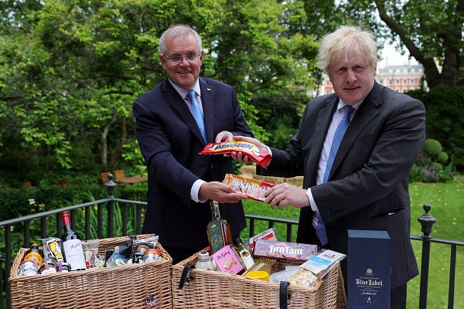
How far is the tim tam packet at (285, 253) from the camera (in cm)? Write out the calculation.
Endpoints: (254, 245), (318, 252)
True span: about 23.7 cm
Span in the image = sqrt((318 - 254)^2 + (252 - 245)^2) = 64 px
Focal length: about 420 px
Depth = focal length * true span / span in the image = 420 * 23.7 / 64 = 155.5 cm
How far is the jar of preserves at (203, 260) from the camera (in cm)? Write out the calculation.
Endpoints: (194, 266), (214, 266)
True span: about 6.9 cm
Span in the image = 214 - 194 = 20 px
Depth = focal length * true span / span in the image = 420 * 6.9 / 20 = 144.9 cm
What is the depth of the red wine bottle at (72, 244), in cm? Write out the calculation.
Endpoints: (65, 211), (77, 270)
True span: about 22.5 cm
Span in the image = sqrt((77 - 65)^2 + (270 - 211)^2) = 60 px
Depth = focal length * true span / span in the image = 420 * 22.5 / 60 = 157.5 cm
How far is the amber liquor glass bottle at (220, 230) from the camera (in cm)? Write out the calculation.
Endpoints: (212, 200), (222, 248)
True span: about 19.3 cm
Span in the image = sqrt((222 - 212)^2 + (248 - 200)^2) = 49 px
Depth = focal length * true span / span in the image = 420 * 19.3 / 49 = 165.4 cm
